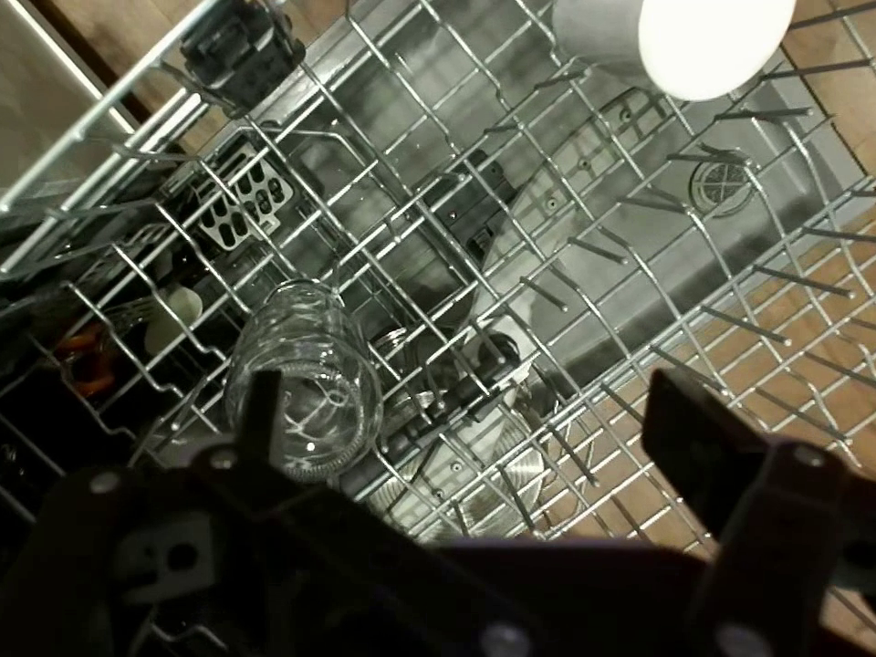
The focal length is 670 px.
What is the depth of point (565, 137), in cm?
46.0
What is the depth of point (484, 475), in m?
0.468
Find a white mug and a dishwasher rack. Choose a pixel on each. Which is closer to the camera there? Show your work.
White mug: pixel (714, 41), depth ≈ 32.6 cm
Dishwasher rack: pixel (30, 179), depth ≈ 25.3 cm
Compare the depths: 25.3 < 32.6
Answer: dishwasher rack
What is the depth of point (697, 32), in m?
0.323
